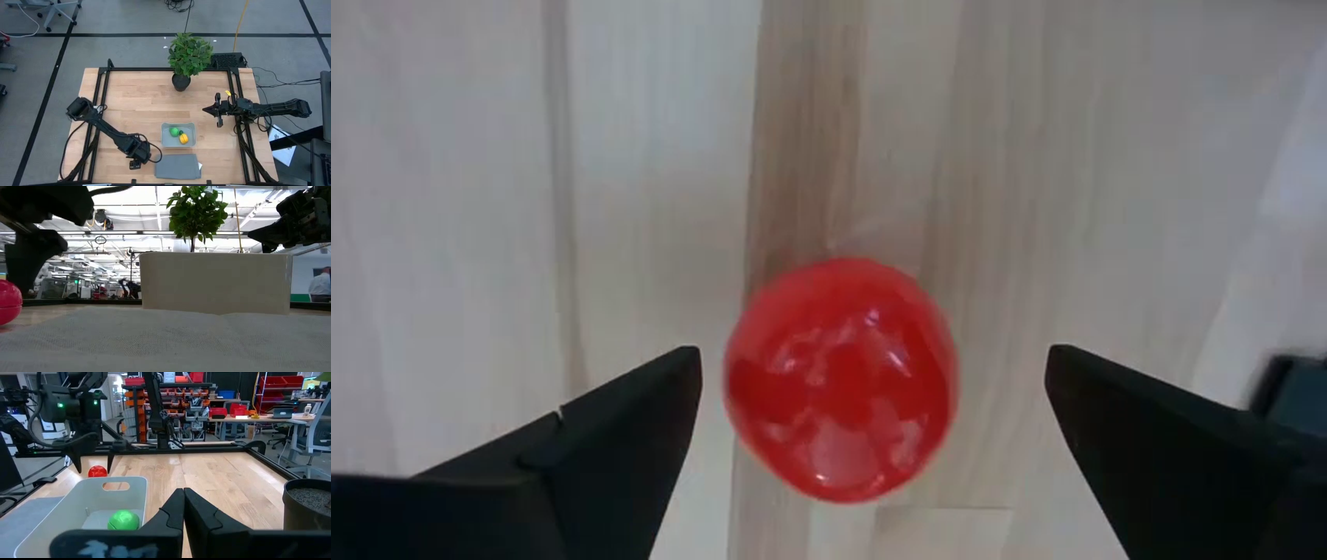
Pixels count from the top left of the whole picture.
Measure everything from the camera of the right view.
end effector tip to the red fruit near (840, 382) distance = 2 cm
